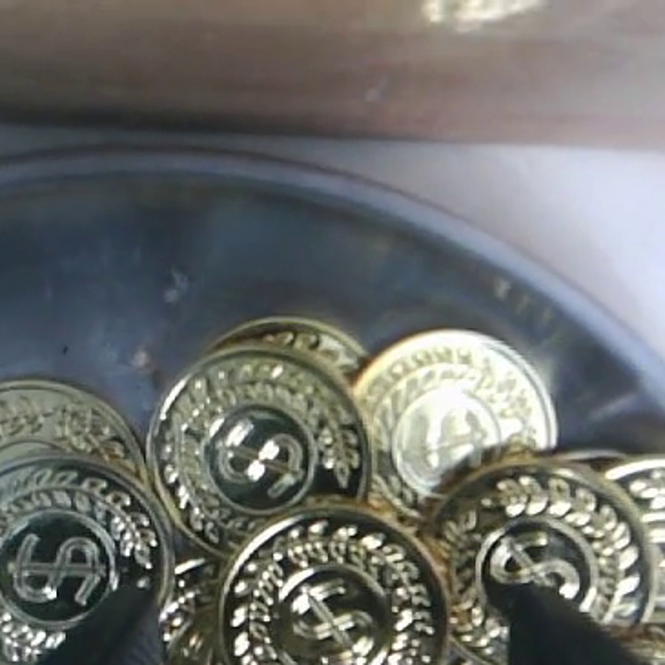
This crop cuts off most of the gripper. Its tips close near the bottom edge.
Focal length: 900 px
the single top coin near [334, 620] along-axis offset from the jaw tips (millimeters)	5
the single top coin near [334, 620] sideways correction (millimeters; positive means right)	-1
